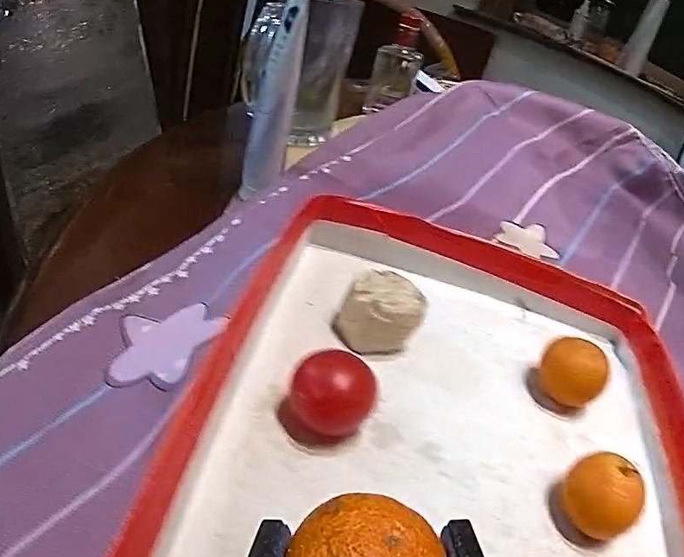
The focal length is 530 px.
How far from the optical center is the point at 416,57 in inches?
23.88

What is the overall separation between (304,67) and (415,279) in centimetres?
29.5

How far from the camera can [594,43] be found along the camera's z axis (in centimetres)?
142.3

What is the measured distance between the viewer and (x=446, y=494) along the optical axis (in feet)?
0.587

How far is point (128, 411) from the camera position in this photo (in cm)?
20.9

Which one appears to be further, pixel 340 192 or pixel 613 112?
pixel 613 112

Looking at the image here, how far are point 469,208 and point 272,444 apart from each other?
26.5 centimetres

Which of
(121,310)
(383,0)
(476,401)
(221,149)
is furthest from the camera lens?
(383,0)

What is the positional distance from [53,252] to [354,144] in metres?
0.234

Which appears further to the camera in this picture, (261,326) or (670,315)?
(670,315)

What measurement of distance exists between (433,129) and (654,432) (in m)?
0.303

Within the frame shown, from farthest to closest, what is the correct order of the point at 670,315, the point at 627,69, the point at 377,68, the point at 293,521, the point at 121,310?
the point at 627,69, the point at 377,68, the point at 670,315, the point at 121,310, the point at 293,521

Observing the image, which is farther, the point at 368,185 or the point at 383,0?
the point at 383,0

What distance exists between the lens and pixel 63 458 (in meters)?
0.185

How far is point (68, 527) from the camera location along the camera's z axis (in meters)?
0.161

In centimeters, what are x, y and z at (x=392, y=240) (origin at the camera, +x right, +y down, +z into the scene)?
(2.7, -2.1, 28.9)

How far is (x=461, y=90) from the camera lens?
46.3cm

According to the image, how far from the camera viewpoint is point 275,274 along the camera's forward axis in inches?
9.46

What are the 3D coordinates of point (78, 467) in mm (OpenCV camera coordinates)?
(-106, 69, 183)

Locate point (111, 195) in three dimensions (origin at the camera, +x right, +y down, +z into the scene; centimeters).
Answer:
(-17.1, -6.9, 37.2)

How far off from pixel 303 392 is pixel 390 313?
57 millimetres

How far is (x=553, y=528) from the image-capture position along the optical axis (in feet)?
0.570

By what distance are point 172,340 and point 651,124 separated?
163.6cm
